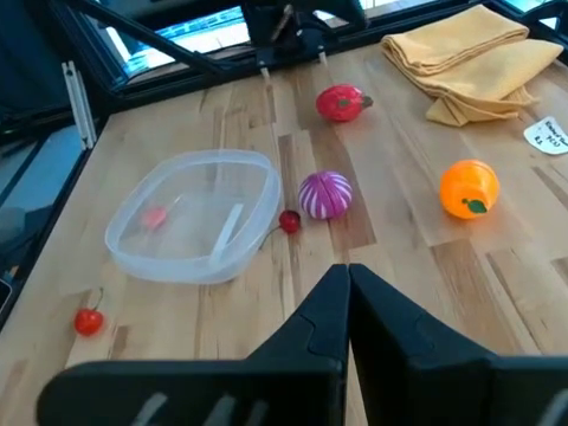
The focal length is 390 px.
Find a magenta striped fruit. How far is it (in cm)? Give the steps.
Position in the image: (324, 194)
Opposite edges: (298, 195), (350, 195)
Size in the image = 350 - 298 = 52 px
Real size: about 5.5 cm
Depth = focal length * real size / size in the image = 390 * 5.5 / 52 = 41.2 cm
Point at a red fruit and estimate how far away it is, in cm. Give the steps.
Position in the image: (343, 101)
Opposite edges: (324, 116), (359, 88)
Size in the image = sqrt((359 - 324)^2 + (116 - 88)^2) = 45 px
Real size: about 6.0 cm
Depth = focal length * real size / size in the image = 390 * 6.0 / 45 = 52.0 cm
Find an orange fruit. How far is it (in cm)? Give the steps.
Position in the image: (469, 187)
Opposite edges: (440, 189), (498, 189)
Size in the image = 498 - 440 = 58 px
Real size: about 5.1 cm
Depth = focal length * real size / size in the image = 390 * 5.1 / 58 = 34.3 cm
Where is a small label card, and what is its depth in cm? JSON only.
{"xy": [546, 135], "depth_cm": 43.5}
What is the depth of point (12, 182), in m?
2.244
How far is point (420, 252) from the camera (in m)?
0.361
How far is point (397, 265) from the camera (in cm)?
35.5
